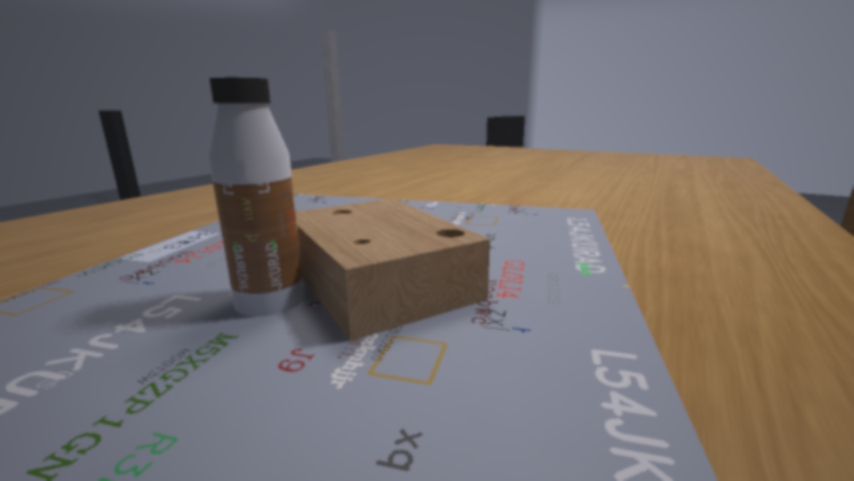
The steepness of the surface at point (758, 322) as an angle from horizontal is 0°.
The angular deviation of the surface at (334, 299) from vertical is 0°.
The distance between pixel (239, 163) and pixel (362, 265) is 3.4 inches.
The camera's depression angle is 18°.
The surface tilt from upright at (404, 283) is 0°.
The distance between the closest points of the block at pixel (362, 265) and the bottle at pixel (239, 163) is 0.2 inches.
